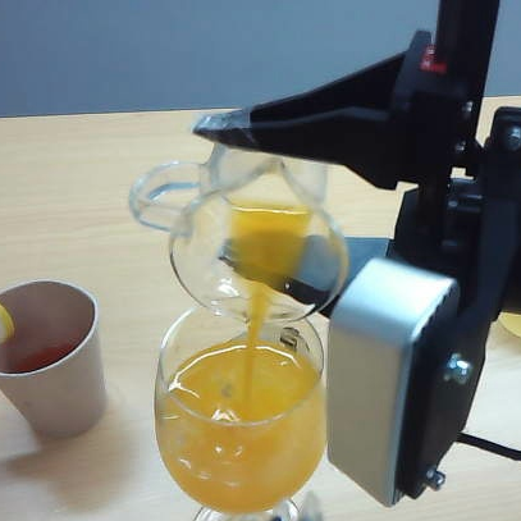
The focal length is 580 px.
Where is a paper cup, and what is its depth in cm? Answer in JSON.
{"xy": [48, 370], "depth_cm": 33.9}
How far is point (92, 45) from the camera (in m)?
1.582
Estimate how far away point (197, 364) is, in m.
0.246
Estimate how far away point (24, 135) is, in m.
0.630
